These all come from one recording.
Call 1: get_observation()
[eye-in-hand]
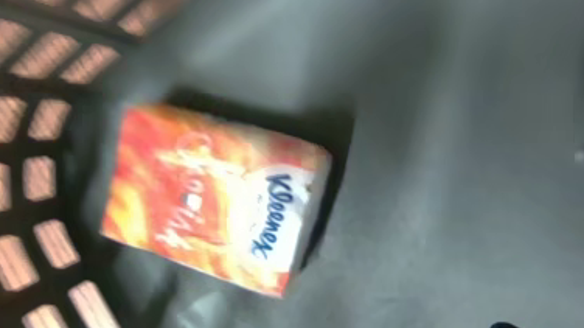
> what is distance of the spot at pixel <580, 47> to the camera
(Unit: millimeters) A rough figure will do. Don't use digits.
One hundred sixty-six millimetres
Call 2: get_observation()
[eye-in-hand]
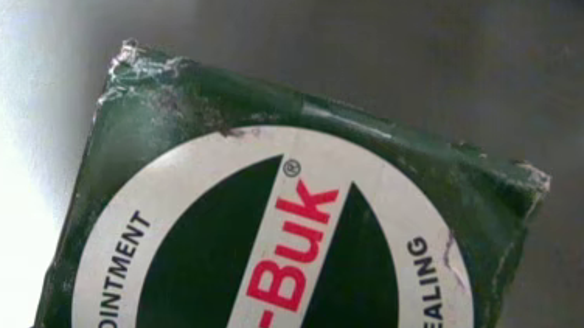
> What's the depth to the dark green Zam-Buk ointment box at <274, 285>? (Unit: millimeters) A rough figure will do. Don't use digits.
Seventy millimetres
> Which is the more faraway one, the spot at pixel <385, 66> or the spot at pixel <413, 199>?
The spot at pixel <385, 66>
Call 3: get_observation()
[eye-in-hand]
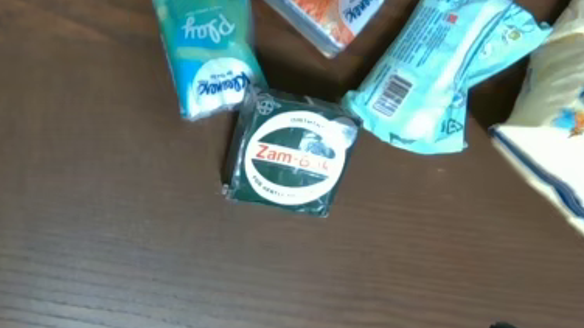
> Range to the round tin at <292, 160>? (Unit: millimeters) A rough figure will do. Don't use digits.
Two hundred seventy-nine millimetres
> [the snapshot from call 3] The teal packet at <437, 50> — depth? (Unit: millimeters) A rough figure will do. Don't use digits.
Three hundred three millimetres
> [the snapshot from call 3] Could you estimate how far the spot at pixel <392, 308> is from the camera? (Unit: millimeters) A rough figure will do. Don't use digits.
Three hundred thirty-two millimetres
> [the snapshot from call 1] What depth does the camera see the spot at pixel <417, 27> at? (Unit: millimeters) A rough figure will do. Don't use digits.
One hundred seventy-five millimetres
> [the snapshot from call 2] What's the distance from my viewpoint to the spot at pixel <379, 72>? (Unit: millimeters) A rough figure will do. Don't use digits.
One hundred thirty-three millimetres
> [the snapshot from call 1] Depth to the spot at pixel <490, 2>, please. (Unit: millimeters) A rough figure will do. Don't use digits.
One hundred seventy millimetres
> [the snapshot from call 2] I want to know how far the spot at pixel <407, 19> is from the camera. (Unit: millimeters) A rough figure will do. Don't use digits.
One hundred thirty-three millimetres
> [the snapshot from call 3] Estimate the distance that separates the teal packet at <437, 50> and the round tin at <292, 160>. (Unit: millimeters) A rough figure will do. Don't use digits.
One hundred seven millimetres
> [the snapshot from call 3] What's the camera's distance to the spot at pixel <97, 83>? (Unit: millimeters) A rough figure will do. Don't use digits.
Two hundred eighty-eight millimetres
